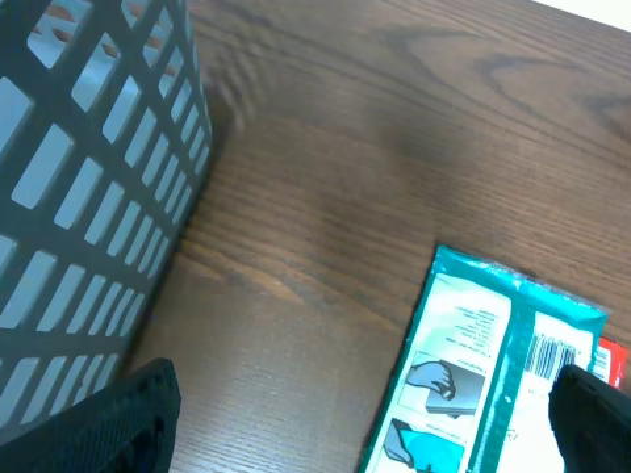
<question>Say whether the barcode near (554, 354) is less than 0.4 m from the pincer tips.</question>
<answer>Yes.</answer>
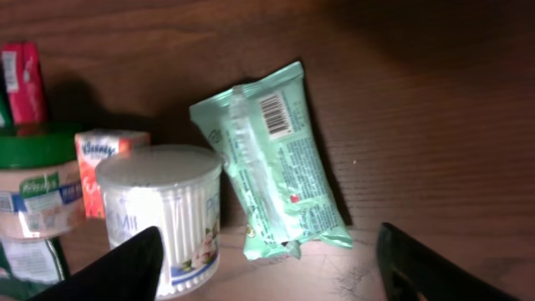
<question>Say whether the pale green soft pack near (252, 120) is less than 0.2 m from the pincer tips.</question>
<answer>Yes.</answer>
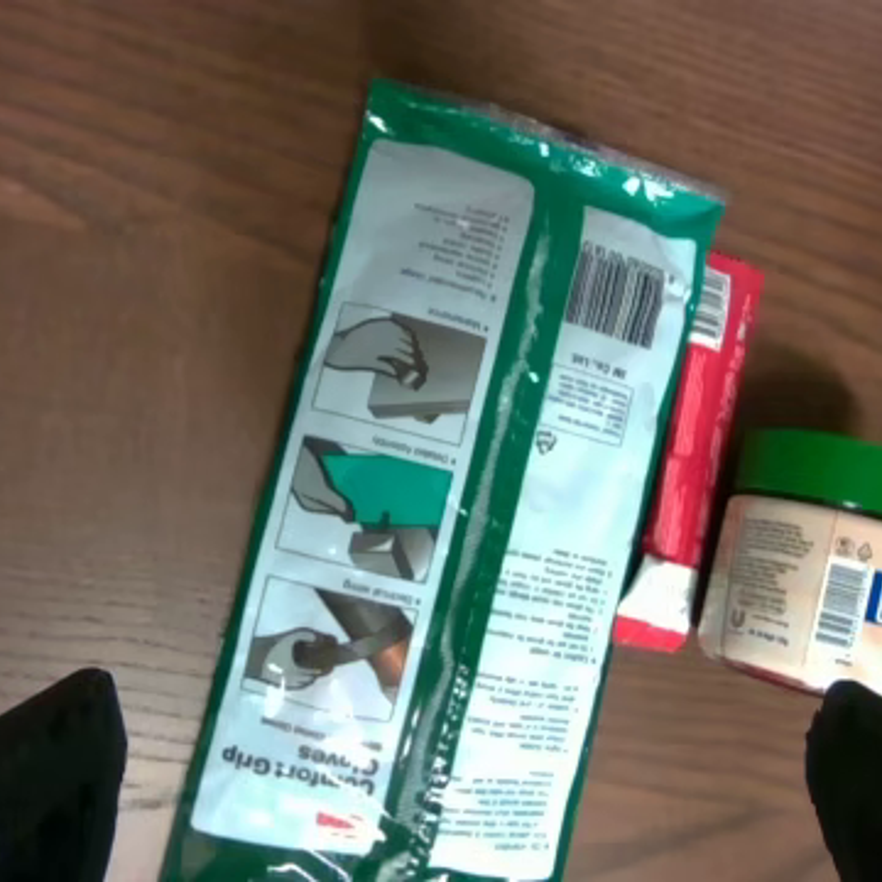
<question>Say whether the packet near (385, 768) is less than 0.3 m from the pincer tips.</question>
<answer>Yes.</answer>
